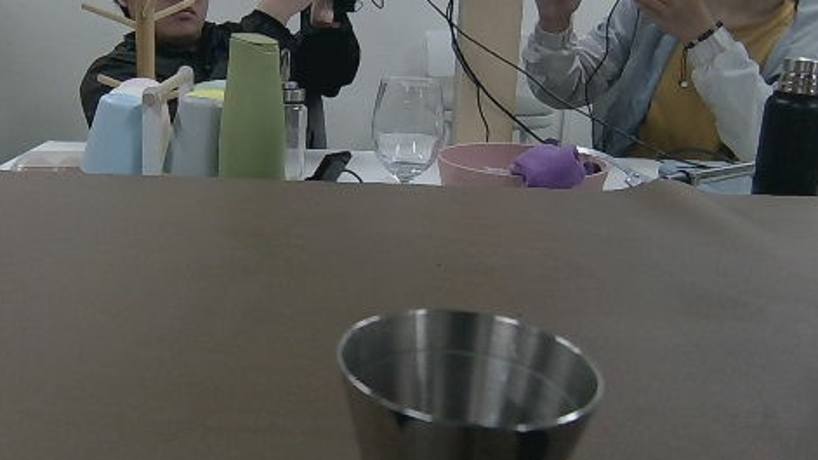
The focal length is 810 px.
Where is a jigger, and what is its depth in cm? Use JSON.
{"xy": [469, 443], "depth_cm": 12.7}
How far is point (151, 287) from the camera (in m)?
0.492
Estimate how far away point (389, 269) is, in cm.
53.8
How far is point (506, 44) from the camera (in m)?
1.333
